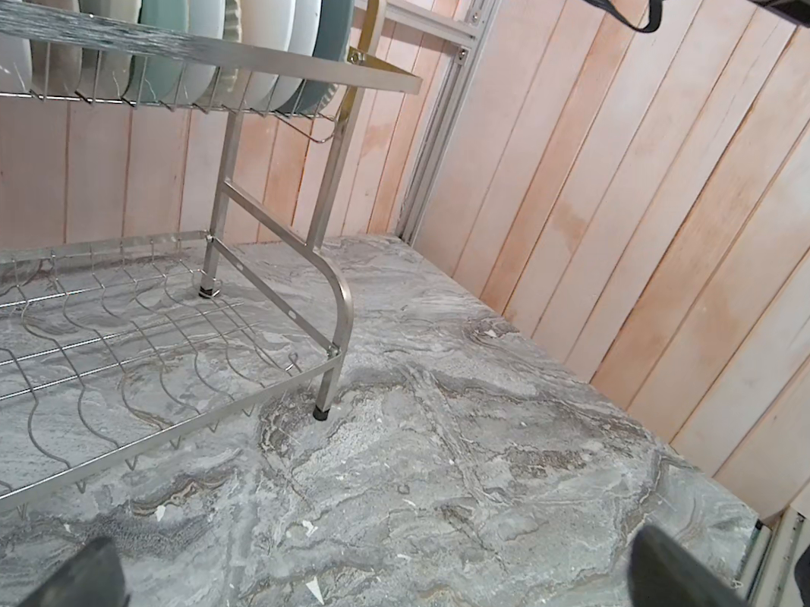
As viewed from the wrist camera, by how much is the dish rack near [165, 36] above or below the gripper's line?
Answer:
7.2 cm up
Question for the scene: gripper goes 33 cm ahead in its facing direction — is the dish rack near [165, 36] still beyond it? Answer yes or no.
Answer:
No
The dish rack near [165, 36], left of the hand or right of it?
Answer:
Left
